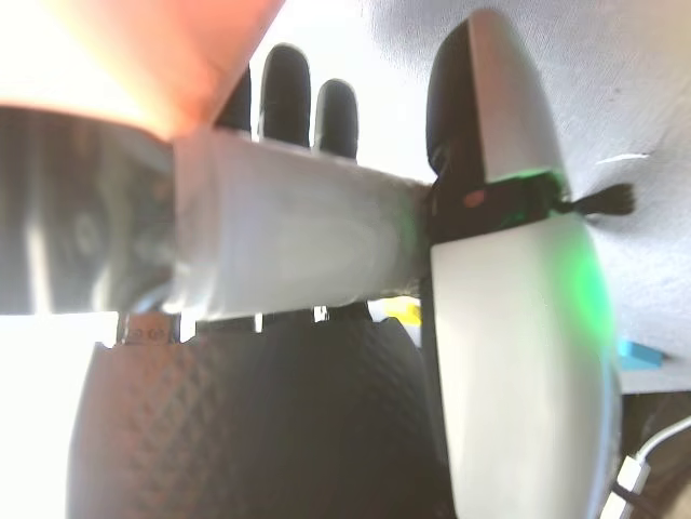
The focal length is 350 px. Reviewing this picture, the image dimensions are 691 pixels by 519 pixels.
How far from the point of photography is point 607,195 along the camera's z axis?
0.163 m
